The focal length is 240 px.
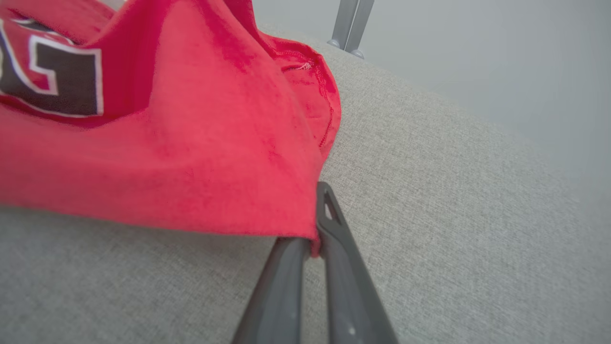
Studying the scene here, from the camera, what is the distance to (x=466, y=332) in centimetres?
12.6

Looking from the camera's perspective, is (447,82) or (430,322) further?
(447,82)

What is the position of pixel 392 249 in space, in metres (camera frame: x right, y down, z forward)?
(0.054, 0.048, 0.145)

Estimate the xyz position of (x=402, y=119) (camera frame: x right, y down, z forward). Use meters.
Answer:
(0.094, -0.050, 0.226)

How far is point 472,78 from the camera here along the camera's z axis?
1.618ft

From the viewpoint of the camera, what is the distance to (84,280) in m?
0.112

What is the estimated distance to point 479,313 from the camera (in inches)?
5.20

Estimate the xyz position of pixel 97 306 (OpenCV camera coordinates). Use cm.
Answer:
(-9.9, 6.4, 10.8)

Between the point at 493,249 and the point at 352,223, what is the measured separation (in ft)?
0.334

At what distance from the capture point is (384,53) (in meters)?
0.549

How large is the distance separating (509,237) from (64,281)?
0.275 meters

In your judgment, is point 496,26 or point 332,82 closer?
point 332,82

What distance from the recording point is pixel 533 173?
0.221 metres

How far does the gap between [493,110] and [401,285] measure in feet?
1.852

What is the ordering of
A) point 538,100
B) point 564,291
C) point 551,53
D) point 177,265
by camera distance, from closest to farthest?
point 177,265, point 564,291, point 551,53, point 538,100

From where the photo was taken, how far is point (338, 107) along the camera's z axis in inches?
8.10

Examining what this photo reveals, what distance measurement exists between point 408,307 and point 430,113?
19.8 centimetres

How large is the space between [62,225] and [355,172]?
0.180m

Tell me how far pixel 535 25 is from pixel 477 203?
0.446 m

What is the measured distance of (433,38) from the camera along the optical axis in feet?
1.582

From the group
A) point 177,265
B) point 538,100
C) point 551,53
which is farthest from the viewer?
point 538,100

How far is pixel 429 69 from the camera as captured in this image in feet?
1.720

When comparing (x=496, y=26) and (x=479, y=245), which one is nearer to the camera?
(x=479, y=245)
